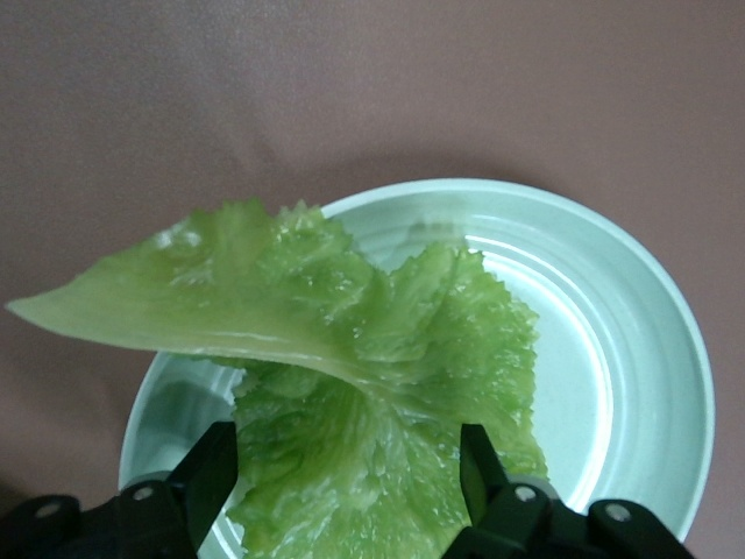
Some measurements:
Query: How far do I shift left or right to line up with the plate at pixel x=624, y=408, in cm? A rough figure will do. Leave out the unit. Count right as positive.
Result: 10
